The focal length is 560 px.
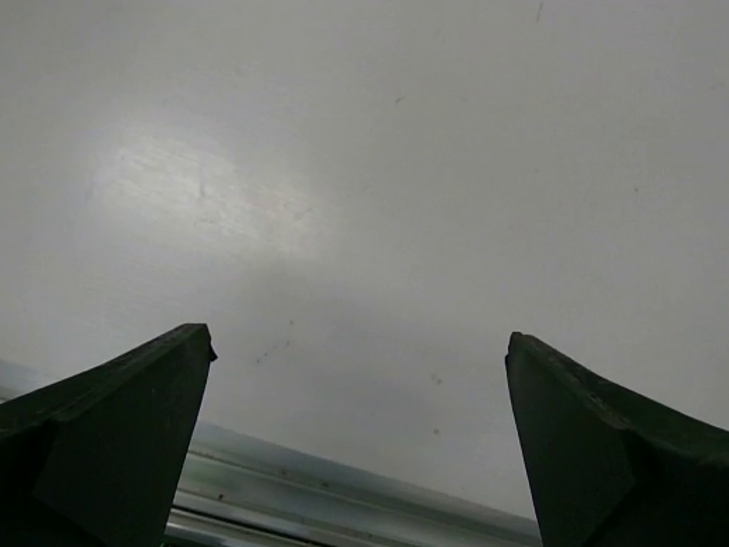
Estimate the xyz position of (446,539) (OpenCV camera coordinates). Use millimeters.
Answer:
(66, 213, 437)

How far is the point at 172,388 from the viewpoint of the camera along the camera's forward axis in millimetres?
126

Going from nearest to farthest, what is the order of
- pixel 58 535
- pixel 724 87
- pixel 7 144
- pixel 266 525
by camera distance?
pixel 58 535 → pixel 7 144 → pixel 266 525 → pixel 724 87

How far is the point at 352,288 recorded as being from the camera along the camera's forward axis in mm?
411

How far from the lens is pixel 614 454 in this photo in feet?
0.268

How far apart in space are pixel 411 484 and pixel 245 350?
0.164 meters

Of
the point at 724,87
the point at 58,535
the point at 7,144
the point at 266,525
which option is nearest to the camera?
the point at 58,535

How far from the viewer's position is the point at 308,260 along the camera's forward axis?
0.406m

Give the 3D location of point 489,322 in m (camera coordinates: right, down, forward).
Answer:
(0.097, 0.038, 0.426)

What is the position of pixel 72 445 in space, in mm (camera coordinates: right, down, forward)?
(-45, 27, 85)

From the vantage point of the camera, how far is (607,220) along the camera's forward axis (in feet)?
1.440

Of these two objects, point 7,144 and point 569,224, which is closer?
point 7,144

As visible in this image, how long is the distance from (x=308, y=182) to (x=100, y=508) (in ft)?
1.077

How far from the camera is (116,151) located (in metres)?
0.386

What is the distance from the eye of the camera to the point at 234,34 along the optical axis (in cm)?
39.6

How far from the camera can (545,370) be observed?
0.115 metres

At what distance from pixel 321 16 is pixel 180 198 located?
0.167 metres

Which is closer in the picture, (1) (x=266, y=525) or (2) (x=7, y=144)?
(2) (x=7, y=144)

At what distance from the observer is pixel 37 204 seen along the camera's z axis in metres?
0.380

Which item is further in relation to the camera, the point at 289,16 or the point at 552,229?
the point at 552,229

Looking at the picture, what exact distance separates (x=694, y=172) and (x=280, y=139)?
0.337m

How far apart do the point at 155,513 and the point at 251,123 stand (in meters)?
0.325

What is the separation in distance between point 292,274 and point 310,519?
19.0 cm
